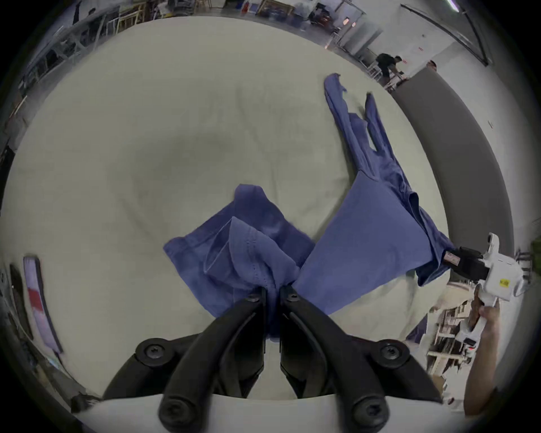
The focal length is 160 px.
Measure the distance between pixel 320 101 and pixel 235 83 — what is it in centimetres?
20.2

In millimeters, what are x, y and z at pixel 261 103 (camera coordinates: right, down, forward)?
(-17, -208, 248)

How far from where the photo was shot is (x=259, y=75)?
0.260 meters

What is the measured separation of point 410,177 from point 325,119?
15.41 inches

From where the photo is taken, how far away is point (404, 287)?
27.9 cm

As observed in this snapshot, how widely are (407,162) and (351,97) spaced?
0.319 meters

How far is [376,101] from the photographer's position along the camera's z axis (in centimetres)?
51.0

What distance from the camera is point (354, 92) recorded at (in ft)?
1.402

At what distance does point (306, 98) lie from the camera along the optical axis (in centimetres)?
29.4

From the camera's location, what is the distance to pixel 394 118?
0.554 meters

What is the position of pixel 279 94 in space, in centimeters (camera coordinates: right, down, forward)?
(1.9, -25.2, 26.7)

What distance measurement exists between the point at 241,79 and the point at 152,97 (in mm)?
176

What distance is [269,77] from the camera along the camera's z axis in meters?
0.270

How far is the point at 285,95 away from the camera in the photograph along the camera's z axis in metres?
0.271

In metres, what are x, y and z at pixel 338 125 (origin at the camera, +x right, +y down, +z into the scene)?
(0.156, -0.212, 0.312)

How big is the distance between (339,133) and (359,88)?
0.462 metres

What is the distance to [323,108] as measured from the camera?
1.004 feet
